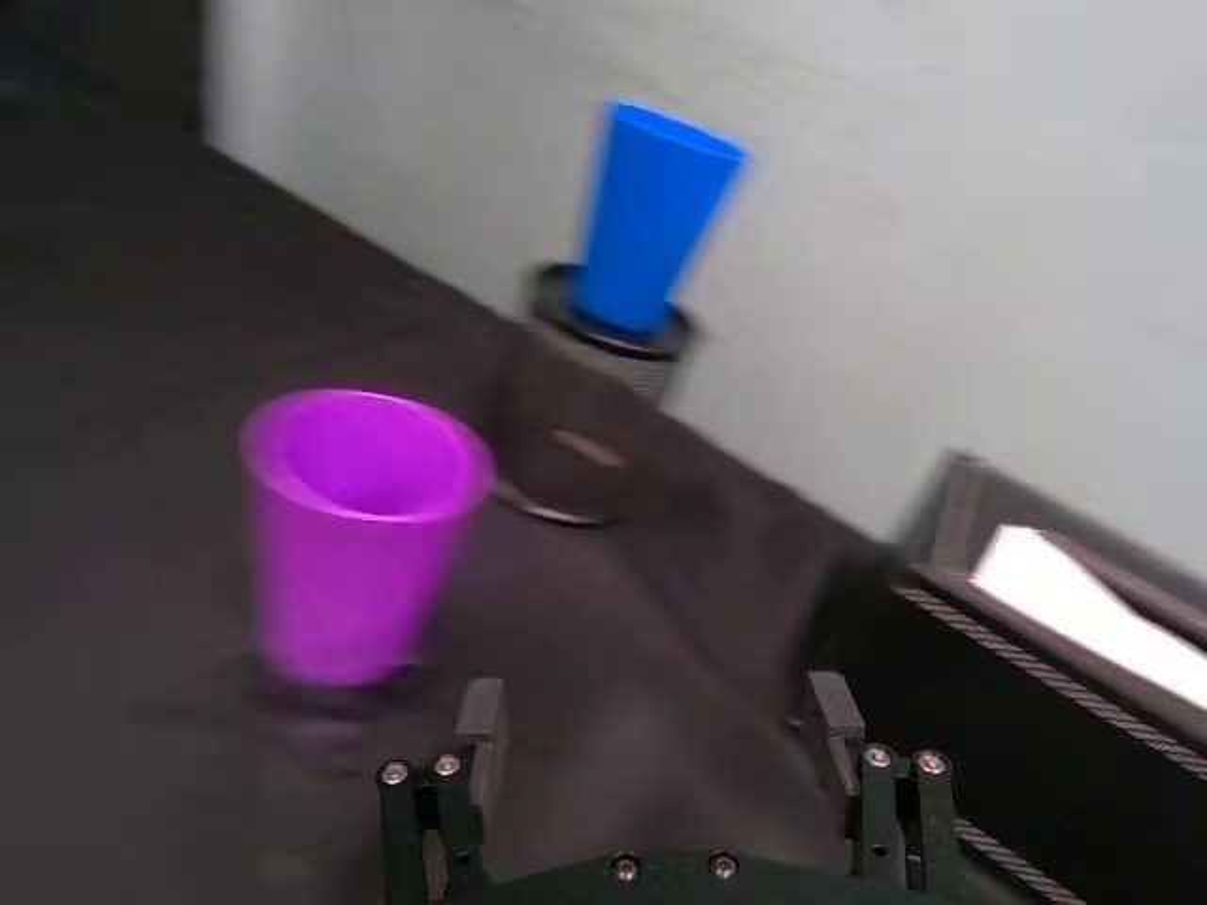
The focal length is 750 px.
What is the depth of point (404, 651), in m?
0.258
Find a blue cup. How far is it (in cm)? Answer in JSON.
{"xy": [668, 170], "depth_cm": 28.3}
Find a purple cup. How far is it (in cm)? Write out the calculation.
Position in the image: (366, 481)
Opposite edges: (361, 393), (388, 675)
Span in pixels = sqrt((388 - 361)**2 + (675 - 393)**2) = 283 px
Physical span ~ 9.7 cm
Distance from the camera = focal length * physical span / span in pixels = 750 * 9.7 / 283 = 25.7 cm
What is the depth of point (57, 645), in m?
0.227
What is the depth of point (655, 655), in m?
0.308
